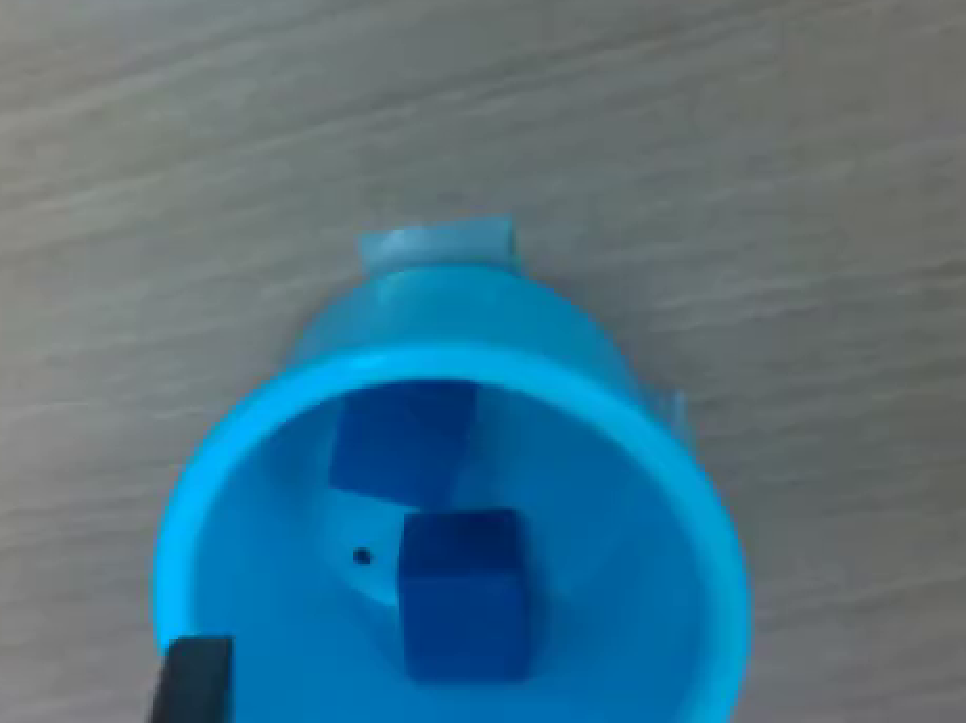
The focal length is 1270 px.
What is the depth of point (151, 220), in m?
0.28
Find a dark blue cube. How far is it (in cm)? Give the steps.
Position in the image: (458, 567)
Edges: (458, 512), (468, 681)
Span in the image = sqrt((468 - 458)^2 + (681 - 512)^2) = 169 px
Physical span: about 3.4 cm
Depth = focal length * physical span / span in the image = 1270 * 3.4 / 169 = 25.6 cm
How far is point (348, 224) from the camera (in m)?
0.28
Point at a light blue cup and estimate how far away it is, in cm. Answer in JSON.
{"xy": [640, 596], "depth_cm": 25.7}
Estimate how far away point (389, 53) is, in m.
0.27
